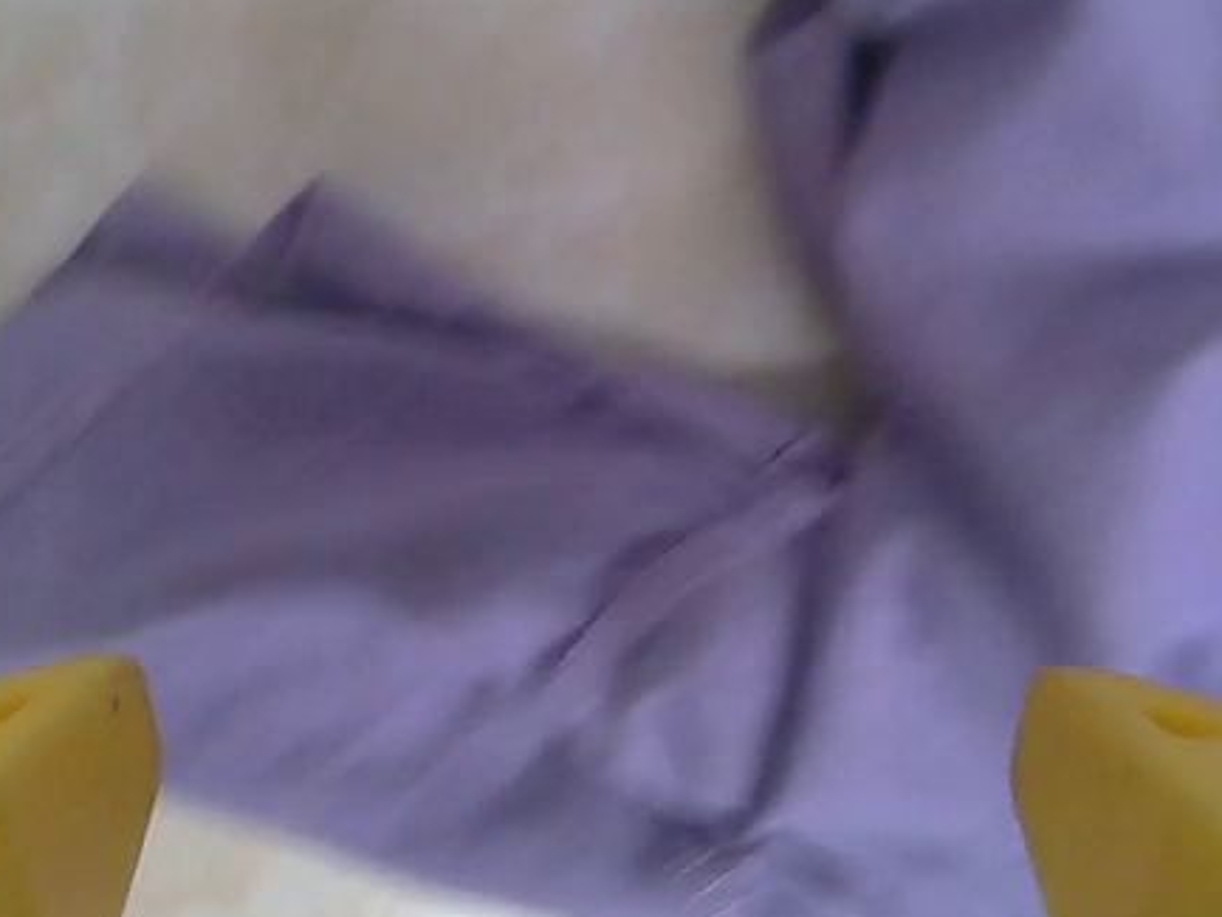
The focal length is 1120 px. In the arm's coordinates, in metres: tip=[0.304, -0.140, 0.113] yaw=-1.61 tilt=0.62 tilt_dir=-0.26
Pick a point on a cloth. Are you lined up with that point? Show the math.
Cloth: pixel (517, 616)
Spot straight below the gripper: (507, 609)
Gap right in the picture ≈ 0.002 m
Gap up in the picture ≈ -0.001 m
Picture right, in the arm's axes = (cos(yaw), sin(yaw)) = (cos(-1.61), sin(-1.61)) = (-0.039, -0.999)
Picture up, in the arm's axes = (-sin(yaw), cos(yaw)) = (0.999, -0.039)
Move = gap right * picture right + gap up * picture up = 0.002 * (-0.039, -0.999) + (-0.001) * (0.999, -0.039) = (-0.001, -0.002) m
Goal = tip + move = (0.304, -0.140) + (-0.001, -0.002) = (0.303, -0.142) m
Length of the move = sqrt((-0.001)^2 + (-0.002)^2) = 0.002 m
Lined up (within 0.02 m)? 0.002 < 0.02, so yes
